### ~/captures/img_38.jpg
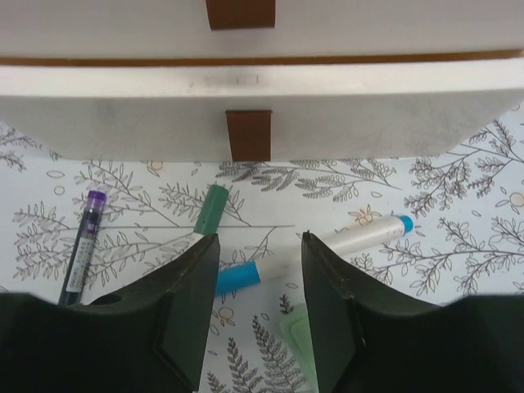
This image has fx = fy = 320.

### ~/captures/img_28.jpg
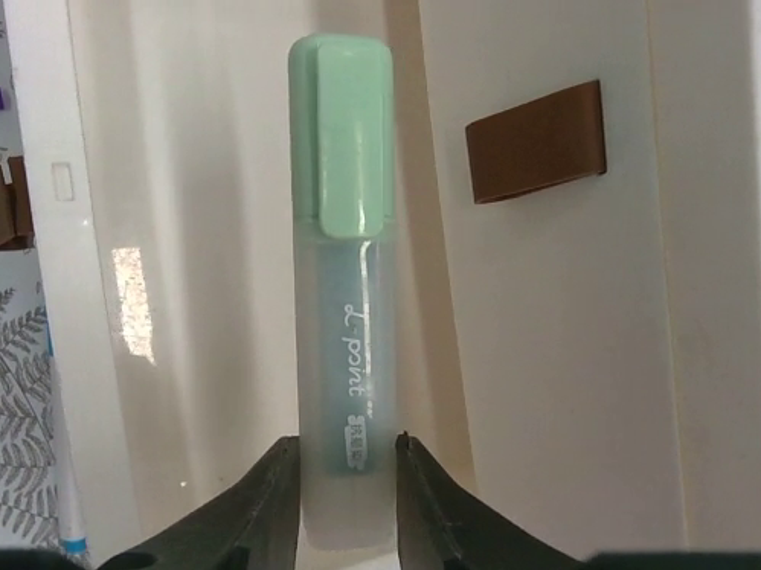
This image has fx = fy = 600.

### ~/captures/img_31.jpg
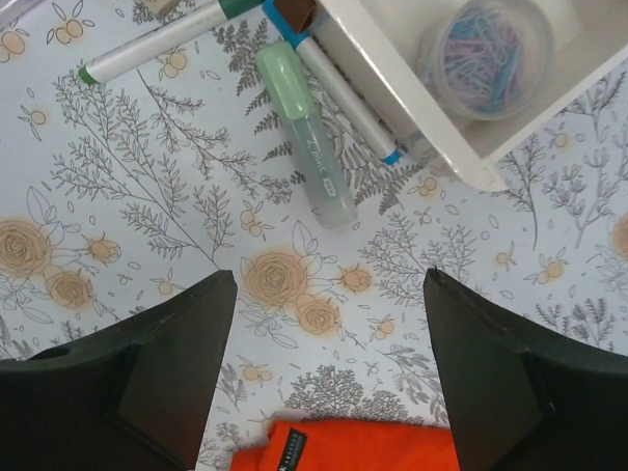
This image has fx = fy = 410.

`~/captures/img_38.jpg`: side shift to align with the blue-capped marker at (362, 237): 5.9 centimetres to the right
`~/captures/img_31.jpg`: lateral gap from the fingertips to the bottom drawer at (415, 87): 3.9 centimetres to the right
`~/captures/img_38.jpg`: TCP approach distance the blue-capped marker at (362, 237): 2.2 centimetres
